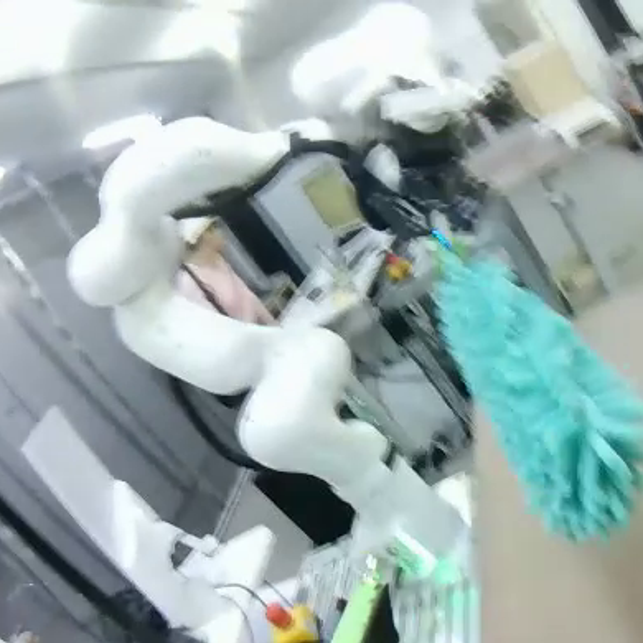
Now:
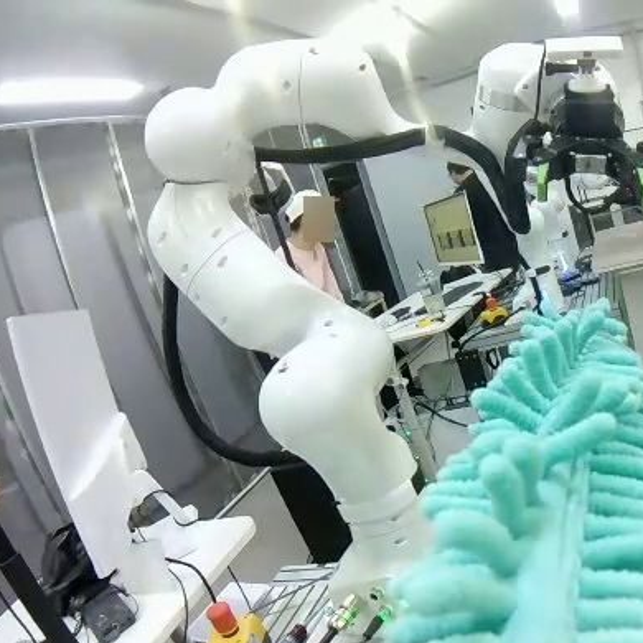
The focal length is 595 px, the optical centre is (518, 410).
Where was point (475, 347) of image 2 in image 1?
[394, 305]
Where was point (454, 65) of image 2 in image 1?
[286, 37]
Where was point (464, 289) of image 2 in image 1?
[364, 252]
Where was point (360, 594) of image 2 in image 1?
[378, 555]
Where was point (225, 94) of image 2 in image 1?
[133, 210]
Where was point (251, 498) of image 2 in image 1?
[239, 508]
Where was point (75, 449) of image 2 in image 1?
[107, 531]
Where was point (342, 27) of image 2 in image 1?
[170, 43]
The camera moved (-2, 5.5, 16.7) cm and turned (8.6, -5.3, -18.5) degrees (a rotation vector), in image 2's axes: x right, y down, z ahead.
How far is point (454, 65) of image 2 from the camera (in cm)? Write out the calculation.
Match in image 1: (286, 37)
Lens distortion: too large to triangulate
Depth ~ 469.8 cm
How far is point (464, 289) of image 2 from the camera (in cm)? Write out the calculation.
Match in image 1: (364, 252)
Lens distortion: too large to triangulate
Depth ~ 284.4 cm
